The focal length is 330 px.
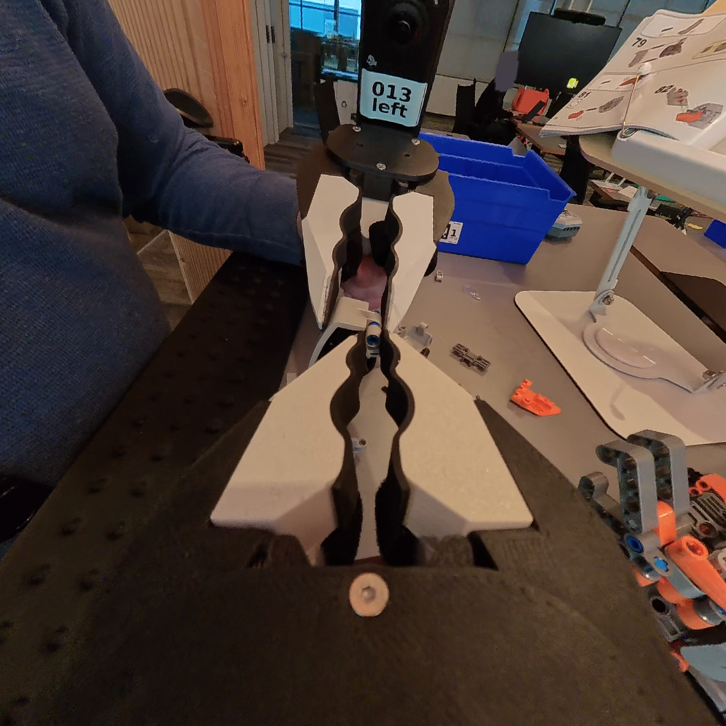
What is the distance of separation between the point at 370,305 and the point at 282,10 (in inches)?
233.84

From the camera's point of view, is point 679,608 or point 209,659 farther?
point 679,608

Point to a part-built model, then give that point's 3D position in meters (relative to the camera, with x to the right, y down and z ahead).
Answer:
(680,527), at (0.118, 0.061, 0.117)

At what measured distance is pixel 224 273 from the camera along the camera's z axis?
344 mm

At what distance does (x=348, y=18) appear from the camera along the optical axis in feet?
14.74

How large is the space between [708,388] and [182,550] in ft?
1.41

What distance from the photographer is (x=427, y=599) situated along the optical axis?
0.158 ft

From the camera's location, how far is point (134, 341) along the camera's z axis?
0.24 metres

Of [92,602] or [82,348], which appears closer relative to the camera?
[92,602]

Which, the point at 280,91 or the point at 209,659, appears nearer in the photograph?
the point at 209,659

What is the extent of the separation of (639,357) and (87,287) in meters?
0.47

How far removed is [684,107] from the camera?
0.24 metres

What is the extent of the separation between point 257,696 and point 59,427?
21.7cm

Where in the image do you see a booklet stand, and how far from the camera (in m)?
[616,358], 0.328 m

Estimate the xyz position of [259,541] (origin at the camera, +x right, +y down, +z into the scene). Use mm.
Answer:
(-19, 33, 60)

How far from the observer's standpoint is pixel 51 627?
142mm

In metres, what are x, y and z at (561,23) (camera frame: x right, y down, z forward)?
(2.586, -4.395, 4.241)

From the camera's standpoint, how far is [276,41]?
13.693 feet

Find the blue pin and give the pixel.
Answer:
(372, 339)

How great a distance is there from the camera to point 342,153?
203mm
